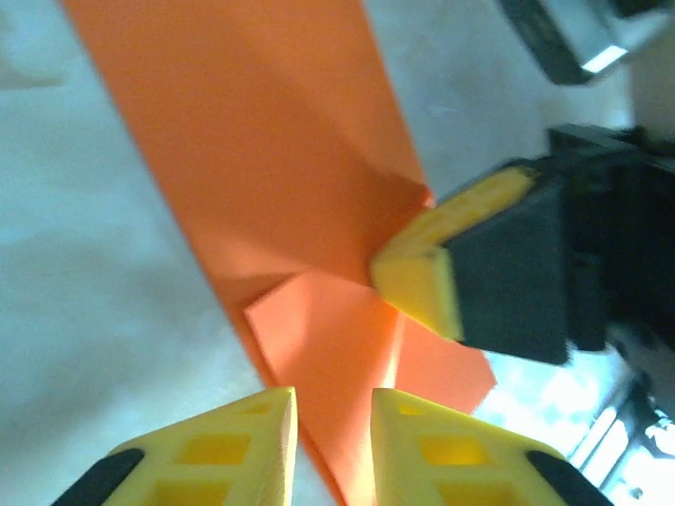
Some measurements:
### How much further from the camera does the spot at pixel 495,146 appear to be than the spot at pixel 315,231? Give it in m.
0.051 m.

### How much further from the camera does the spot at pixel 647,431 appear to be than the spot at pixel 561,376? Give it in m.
0.059 m.

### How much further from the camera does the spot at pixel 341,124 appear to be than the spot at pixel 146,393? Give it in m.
0.032 m.

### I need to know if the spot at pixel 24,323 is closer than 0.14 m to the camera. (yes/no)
Yes.

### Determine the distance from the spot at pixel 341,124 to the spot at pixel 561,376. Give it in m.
0.198 m.

